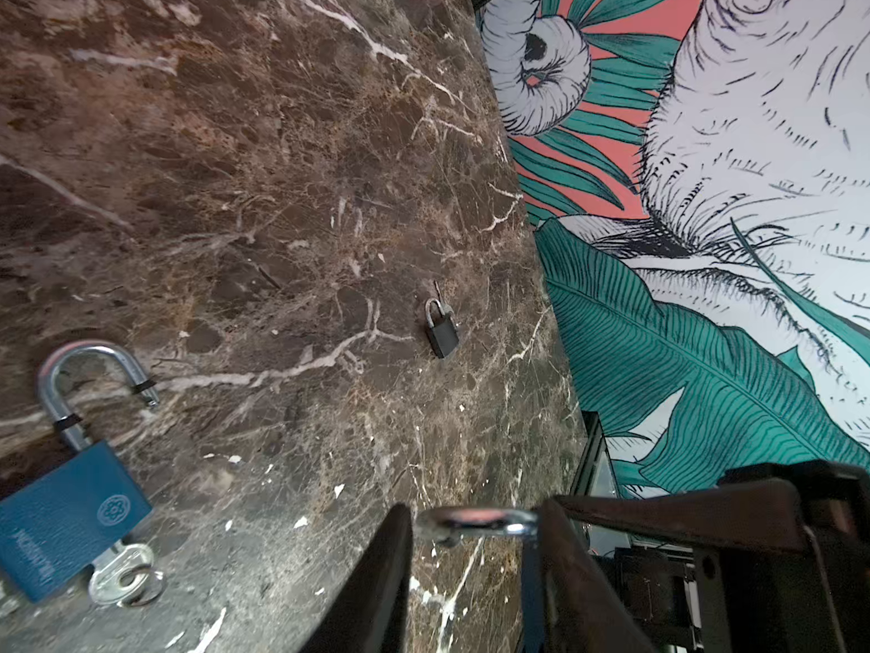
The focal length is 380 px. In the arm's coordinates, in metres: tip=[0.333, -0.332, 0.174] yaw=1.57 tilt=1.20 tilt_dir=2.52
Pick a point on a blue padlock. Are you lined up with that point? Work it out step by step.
Blue padlock: at (57, 528)
Going straight down, the gripper lands at: (182, 502)
Offset right in the image ≈ -0.042 m
Offset up in the image ≈ -0.005 m
Image right, in the arm's axes = (cos(yaw), sin(yaw)) = (cos(1.57), sin(1.57)) = (0.001, 1.000)
Image up, in the arm's axes = (-sin(yaw), cos(yaw)) = (-1.000, 0.001)
Move = offset right * image right + offset up * image up = -0.042 * (0.001, 1.000) + (-0.005) * (-1.000, 0.001) = (0.005, -0.042) m
Target = tip + move = (0.333, -0.332) + (0.005, -0.042) = (0.338, -0.374) m
Distance to move = sqrt(0.005^2 + (-0.042)^2) = 0.042 m
Lined up (within 0.02 m)? 0.042 >= 0.02, so no
